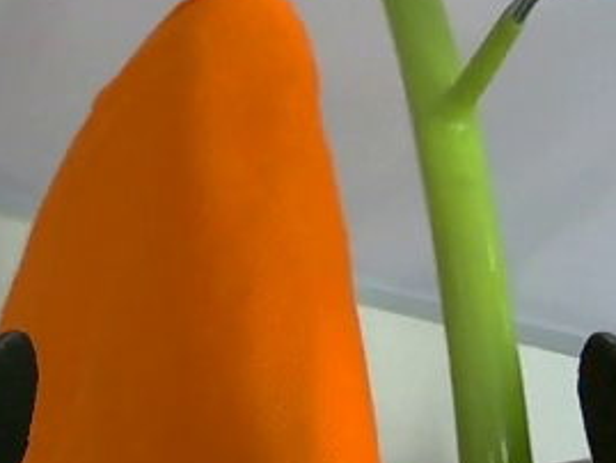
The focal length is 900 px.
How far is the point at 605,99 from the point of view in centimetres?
57.1

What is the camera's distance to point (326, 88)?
0.56 meters

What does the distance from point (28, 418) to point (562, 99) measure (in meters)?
0.49

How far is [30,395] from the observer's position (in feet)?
0.48

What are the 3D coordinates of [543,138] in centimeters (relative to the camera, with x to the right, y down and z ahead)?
(15.9, -6.2, 60.3)

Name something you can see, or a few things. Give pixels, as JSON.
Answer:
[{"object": "hanger", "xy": [472, 379]}, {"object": "trousers", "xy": [198, 448]}]

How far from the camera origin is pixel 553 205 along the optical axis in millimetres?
670

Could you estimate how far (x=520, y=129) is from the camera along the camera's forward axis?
59.6 centimetres

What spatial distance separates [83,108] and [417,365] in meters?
0.35

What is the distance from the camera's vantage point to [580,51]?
0.54 m

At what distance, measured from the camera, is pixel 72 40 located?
1.721ft

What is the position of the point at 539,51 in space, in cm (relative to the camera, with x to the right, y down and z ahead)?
(13.8, -10.7, 53.3)

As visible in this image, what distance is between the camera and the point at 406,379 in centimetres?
73.7
